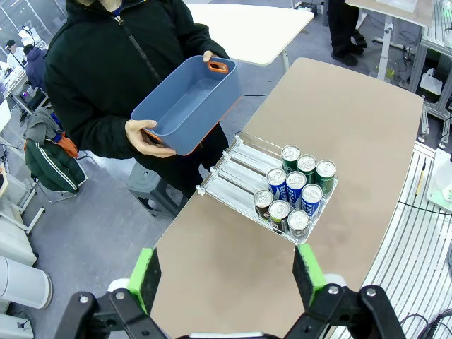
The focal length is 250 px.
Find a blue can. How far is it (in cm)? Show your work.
Position in the image: (311, 192)
Edge pixels: (301, 201), (320, 201)
Size in the image = 320 - 301 = 19 px
Actual size ~ 4.5 cm
Depth = focal length * actual size / size in the image = 250 * 4.5 / 19 = 59.2 cm
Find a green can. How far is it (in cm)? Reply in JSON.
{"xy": [325, 169], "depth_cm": 61.2}
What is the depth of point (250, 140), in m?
0.90
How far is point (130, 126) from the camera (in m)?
0.60
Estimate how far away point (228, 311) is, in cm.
63.1
